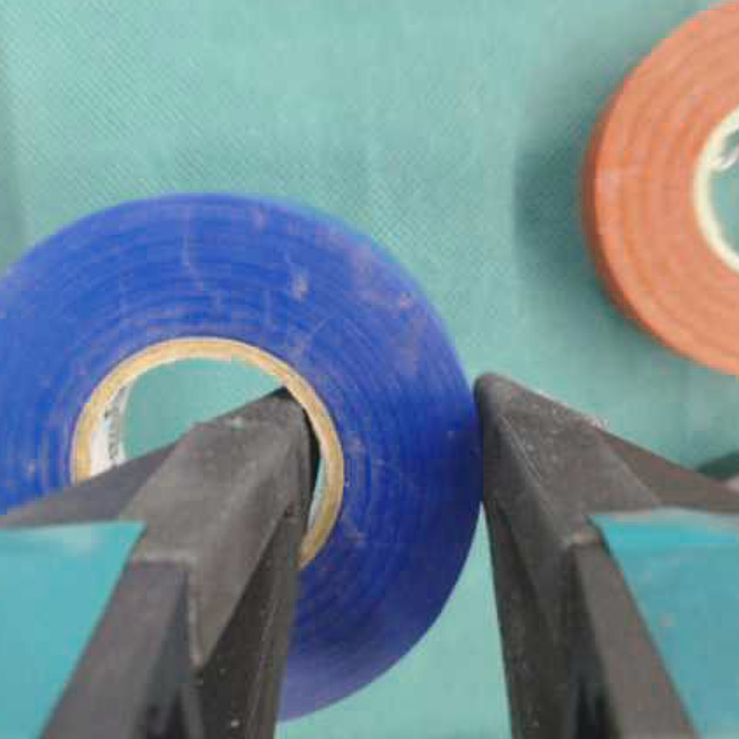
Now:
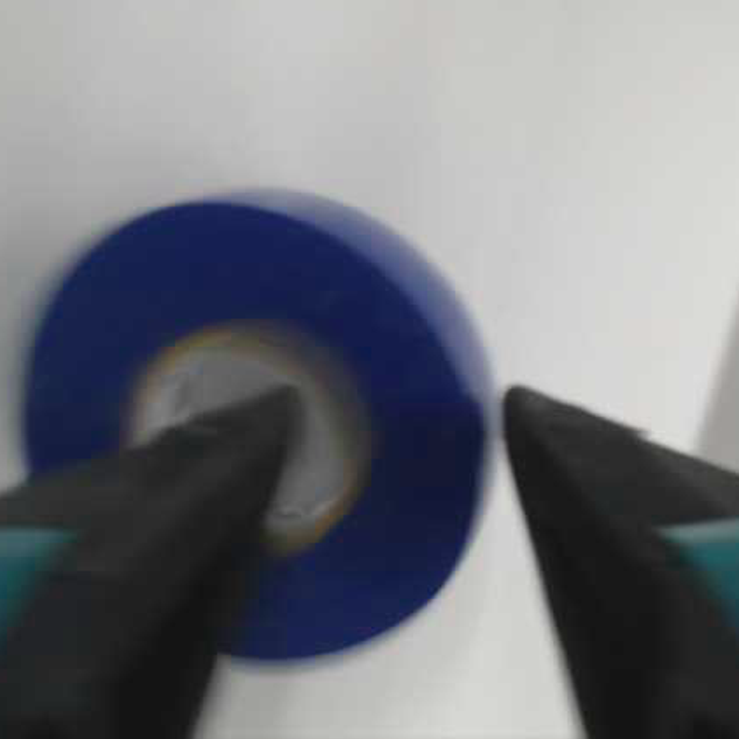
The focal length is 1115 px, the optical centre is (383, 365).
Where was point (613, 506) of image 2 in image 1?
on the gripper
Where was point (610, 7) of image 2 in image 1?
out of view
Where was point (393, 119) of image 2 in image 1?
out of view
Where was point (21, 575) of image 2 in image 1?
on the gripper
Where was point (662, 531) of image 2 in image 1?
on the gripper
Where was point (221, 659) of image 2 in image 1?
on the gripper
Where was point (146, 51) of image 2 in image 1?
out of view
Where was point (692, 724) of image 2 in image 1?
on the gripper
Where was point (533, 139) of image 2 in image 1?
out of view
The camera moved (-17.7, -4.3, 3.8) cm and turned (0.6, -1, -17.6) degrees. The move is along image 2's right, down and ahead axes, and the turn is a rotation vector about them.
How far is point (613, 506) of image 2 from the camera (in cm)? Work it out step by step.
Same point in image 1: it moves with the camera, so can't triangulate
Depth ≈ 11.1 cm
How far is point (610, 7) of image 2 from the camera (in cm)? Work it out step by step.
Same point in image 1: out of view, so can't triangulate
Depth ≈ 19.8 cm
